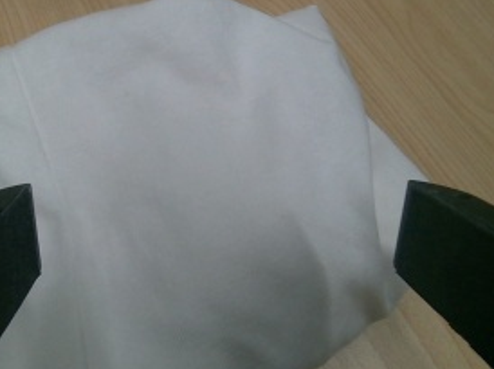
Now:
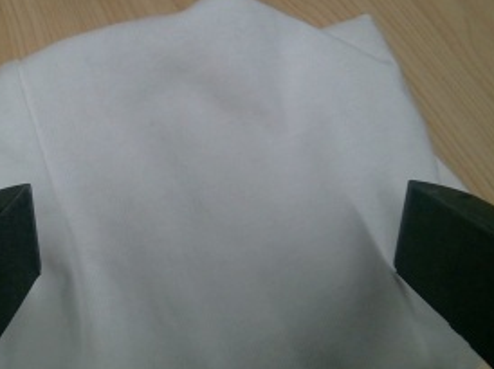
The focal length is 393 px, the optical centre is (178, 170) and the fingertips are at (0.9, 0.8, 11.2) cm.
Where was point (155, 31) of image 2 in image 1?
[128, 17]
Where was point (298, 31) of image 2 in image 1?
[251, 16]
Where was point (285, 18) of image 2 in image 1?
[241, 6]
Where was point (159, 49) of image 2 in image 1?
[131, 31]
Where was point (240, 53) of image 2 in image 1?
[200, 33]
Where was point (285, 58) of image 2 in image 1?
[240, 38]
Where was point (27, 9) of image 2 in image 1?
[16, 6]
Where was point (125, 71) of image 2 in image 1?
[102, 50]
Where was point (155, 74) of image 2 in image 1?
[128, 53]
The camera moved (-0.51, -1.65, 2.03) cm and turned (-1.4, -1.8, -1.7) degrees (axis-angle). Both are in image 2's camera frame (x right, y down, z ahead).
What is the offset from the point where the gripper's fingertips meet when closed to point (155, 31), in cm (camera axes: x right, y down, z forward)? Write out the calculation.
In image 1: (128, 17)
Lens distortion: small
Without the rotation = (128, 17) rotated by (1.4, 1.8, 1.7) degrees = (145, 5)
Parallax in y = 5 - 31 = -26 px
Pixels from centre = 5 - 170 = -165 px
Depth = (focal length × move down - pixels from centre × move ahead) / parallax = (393 × (-1.65) - (-165) × 2.03) / (-26) = (-648.45 - (-334.95)) / (-26) = -313.5 / (-26) = 12.1 cm
Right of the camera = (x - centre x) × depth / focal length = (155 - 178) × 12.1 / 393 = -0.7 cm
Down from the camera = (y - centre y) × depth / focal length = (31 - 170) × 12.1 / 393 = -4.3 cm
Offset = (right, down, depth) - fingertips = (-0.7, -4.3, 12.1) - (0.9, 0.8, 11.2) = (-1.6, -5.1, 0.9) cm
Between the fingers? no
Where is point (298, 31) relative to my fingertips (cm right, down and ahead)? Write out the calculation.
In image 1: (251, 16)
Lens distortion: small
Without the rotation = (251, 16) rotated by (1.4, 1.8, 1.7) degrees = (269, 6)
Parallax in x = 269 - 298 = -29 px
Pixels from centre = 269 - 178 = 91 px
Depth = (focal length × move right - pixels from centre × move ahead) / parallax = (393 × (-0.51) - 91 × 2.03) / (-29) = (-200.43 - 184.73) / (-29) = -385.16 / (-29) = 13.3 cm
Right of the camera = (x - centre x) × depth / focal length = (298 - 178) × 13.3 / 393 = 4.1 cm
Down from the camera = (y - centre y) × depth / focal length = (31 - 170) × 13.3 / 393 = -4.7 cm
Offset = (right, down, depth) - fingertips = (4.1, -4.7, 13.3) - (0.9, 0.8, 11.2) = (3.2, -5.5, 2.1) cm
Between the fingers? no
